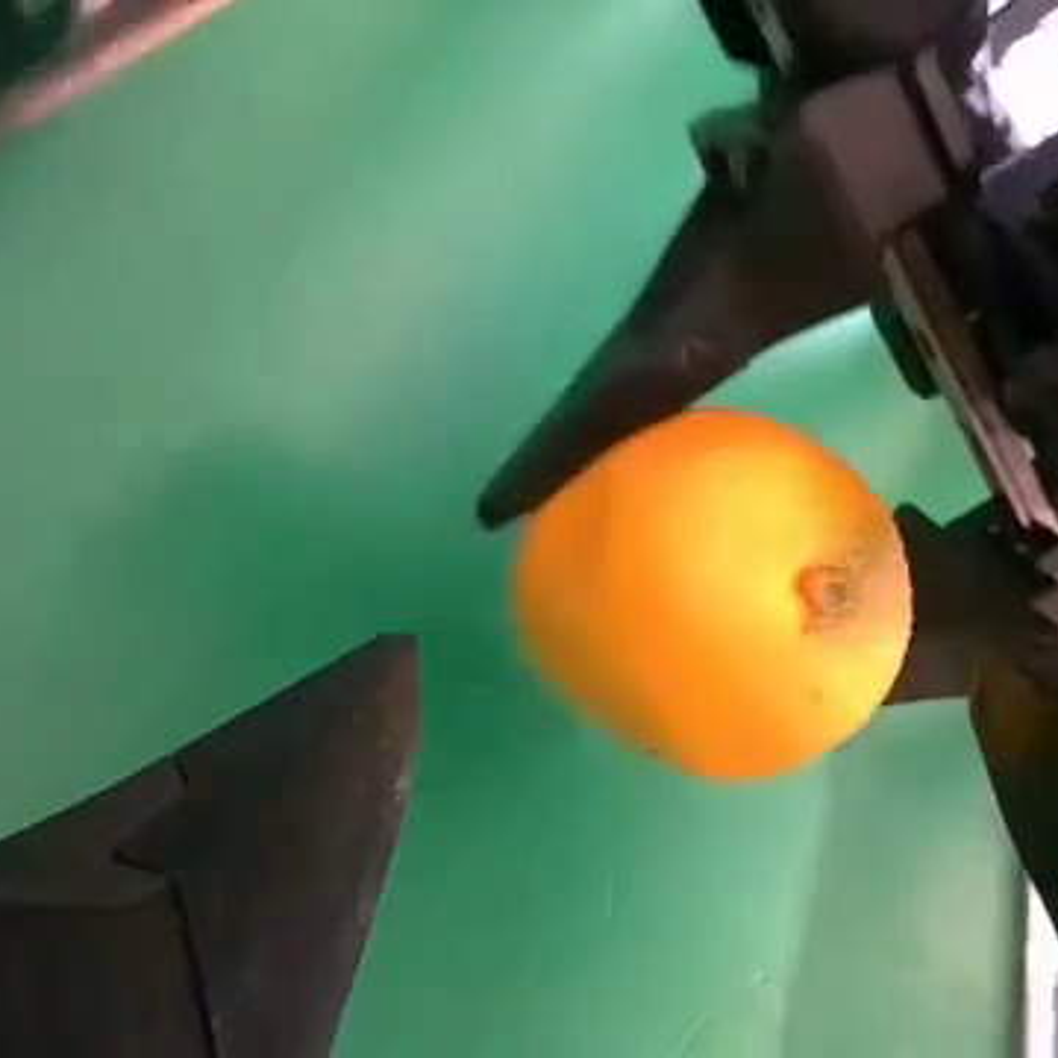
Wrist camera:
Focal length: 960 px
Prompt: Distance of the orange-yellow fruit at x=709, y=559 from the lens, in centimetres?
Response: 11.8cm

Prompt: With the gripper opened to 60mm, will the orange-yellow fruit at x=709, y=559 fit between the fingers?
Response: Yes

